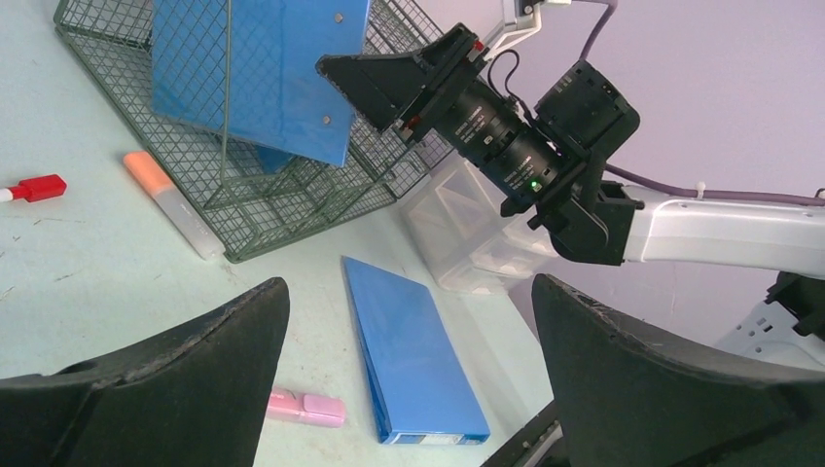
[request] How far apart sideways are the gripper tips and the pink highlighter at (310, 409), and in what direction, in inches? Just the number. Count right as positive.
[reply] -3.2
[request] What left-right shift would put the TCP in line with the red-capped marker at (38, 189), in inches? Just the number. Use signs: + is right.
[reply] -10.5
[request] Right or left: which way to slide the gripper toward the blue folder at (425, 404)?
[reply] right
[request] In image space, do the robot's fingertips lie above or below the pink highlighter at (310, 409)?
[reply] above
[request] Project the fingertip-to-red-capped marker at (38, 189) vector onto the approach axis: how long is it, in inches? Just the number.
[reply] 5.2
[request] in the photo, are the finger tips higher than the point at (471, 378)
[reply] yes
